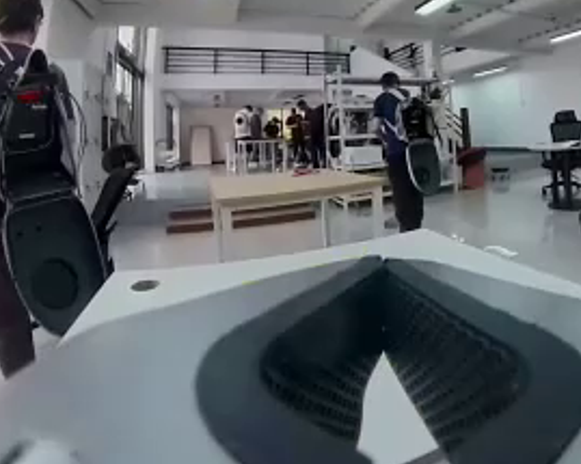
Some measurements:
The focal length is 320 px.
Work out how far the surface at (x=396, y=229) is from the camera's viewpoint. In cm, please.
Depth: 339.2 centimetres.

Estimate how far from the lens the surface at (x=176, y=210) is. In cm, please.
I'd estimate 436.2 centimetres.

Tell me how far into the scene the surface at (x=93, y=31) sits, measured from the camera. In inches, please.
Approximately 141.8 inches.

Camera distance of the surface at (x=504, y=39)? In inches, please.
Looks like 147.9 inches.

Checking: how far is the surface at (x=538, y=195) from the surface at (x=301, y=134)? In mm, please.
Looks like 3576 millimetres.

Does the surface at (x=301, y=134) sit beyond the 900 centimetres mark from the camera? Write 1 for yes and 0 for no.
0

